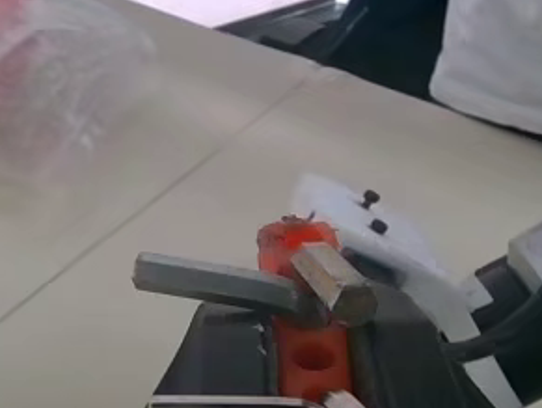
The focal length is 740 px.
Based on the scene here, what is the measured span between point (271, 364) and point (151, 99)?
0.552m

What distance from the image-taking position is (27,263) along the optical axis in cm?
39.0

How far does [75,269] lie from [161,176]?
124 mm

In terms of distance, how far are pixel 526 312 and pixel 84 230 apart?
0.275m

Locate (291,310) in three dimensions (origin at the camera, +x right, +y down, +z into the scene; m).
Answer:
(0.002, 0.011, 0.075)

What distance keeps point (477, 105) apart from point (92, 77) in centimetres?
38.5

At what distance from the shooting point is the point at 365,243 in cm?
22.5

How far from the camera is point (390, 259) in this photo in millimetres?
227

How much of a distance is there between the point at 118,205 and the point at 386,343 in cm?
40.3

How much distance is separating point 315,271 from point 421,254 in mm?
176

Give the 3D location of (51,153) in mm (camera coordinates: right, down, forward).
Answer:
(-144, -33, 482)

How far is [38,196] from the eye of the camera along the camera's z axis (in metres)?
0.445

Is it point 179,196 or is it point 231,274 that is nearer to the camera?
point 231,274

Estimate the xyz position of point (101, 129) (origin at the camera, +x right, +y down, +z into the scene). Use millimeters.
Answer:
(-123, -54, 534)

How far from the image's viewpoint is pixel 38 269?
38.9 centimetres

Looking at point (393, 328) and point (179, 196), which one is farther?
point (179, 196)

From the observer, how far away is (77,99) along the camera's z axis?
541 millimetres

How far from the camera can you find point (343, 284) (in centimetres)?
7.4

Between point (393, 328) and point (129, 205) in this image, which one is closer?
point (393, 328)

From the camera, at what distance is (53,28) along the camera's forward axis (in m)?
0.562

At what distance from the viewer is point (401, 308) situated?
77 millimetres
